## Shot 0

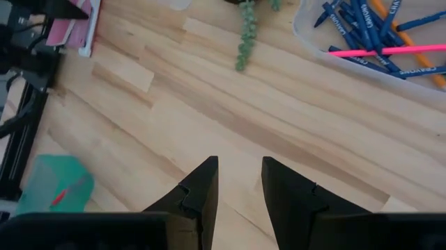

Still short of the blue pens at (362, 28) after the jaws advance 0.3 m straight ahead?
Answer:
No.
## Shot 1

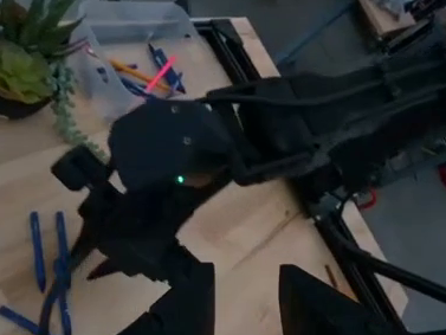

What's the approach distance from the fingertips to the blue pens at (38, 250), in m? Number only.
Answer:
0.273
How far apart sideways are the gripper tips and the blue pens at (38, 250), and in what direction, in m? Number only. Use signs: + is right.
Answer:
-0.200
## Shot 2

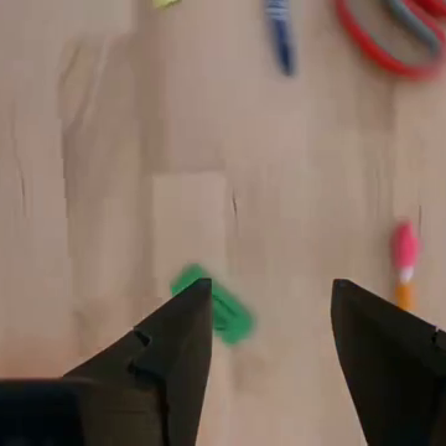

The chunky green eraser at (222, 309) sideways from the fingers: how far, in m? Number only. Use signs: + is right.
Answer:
-0.020
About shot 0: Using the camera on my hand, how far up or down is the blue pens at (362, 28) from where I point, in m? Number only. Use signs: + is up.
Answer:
+0.072
